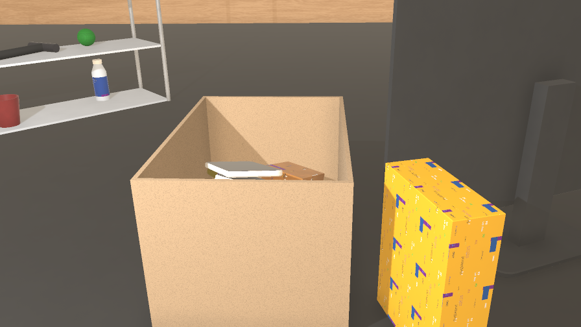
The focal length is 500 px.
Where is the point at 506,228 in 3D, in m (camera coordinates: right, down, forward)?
(0.382, 0.114, 0.882)

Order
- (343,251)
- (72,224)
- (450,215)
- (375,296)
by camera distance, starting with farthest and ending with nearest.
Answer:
(72,224), (375,296), (343,251), (450,215)

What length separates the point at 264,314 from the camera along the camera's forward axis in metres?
0.646

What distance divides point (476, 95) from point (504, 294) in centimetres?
29.2

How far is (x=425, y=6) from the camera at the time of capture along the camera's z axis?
632 mm

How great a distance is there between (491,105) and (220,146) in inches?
19.31

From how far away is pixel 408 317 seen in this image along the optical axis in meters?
0.619

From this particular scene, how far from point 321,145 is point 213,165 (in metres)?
0.284

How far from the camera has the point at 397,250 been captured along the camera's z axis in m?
0.632

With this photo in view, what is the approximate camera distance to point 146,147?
1.315 metres

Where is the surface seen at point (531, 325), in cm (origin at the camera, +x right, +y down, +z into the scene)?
(32.1, 21.6, 66.6)

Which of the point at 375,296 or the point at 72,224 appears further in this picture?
the point at 72,224

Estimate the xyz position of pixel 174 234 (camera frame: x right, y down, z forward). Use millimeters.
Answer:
(-142, 87, 609)

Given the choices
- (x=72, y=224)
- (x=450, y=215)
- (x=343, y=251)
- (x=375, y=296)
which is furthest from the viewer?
(x=72, y=224)

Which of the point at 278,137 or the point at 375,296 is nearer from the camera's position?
the point at 375,296

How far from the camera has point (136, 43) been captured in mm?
1697

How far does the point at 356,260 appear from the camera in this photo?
2.669 feet

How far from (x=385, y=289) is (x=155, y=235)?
31.4cm

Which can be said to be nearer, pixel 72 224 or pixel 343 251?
pixel 343 251

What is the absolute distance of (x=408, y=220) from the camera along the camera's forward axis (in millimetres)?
590

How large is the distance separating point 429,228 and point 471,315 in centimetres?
10.9

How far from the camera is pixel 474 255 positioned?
519 millimetres

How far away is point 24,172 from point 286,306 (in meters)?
0.834
